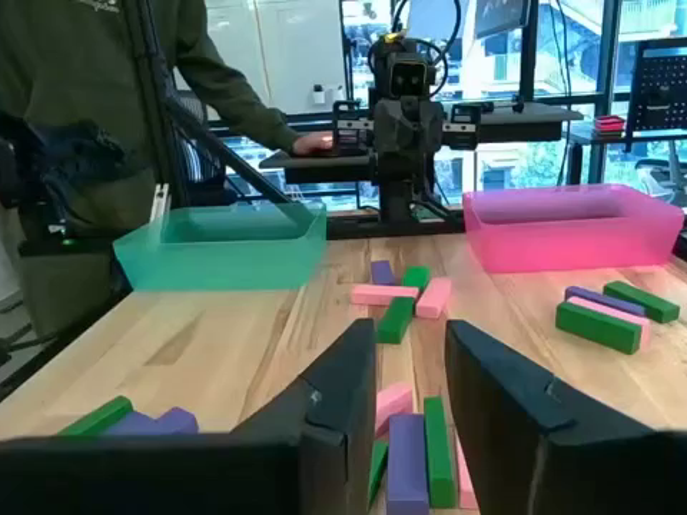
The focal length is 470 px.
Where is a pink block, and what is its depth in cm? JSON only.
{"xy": [431, 305], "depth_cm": 49.6}
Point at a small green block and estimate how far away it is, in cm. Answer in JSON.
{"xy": [441, 474], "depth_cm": 26.9}
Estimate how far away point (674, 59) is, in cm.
203.8
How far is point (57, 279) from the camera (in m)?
0.800
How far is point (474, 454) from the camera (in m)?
0.086
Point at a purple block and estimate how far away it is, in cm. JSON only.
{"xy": [410, 448], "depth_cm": 30.2}
